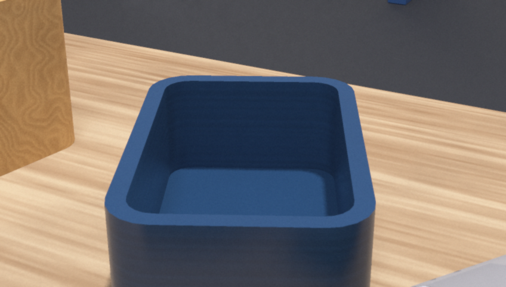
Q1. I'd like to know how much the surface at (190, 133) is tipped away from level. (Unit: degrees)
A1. 90

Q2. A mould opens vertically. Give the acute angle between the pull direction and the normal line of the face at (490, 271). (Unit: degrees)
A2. 23

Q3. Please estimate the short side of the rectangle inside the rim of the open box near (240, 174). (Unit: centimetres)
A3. 5.8

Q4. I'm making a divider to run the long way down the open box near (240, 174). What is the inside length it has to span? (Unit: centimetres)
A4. 9.0

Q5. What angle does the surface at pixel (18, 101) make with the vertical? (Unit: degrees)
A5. 0

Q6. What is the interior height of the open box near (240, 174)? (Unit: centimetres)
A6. 3.3

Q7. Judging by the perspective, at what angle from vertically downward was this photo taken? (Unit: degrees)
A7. 65

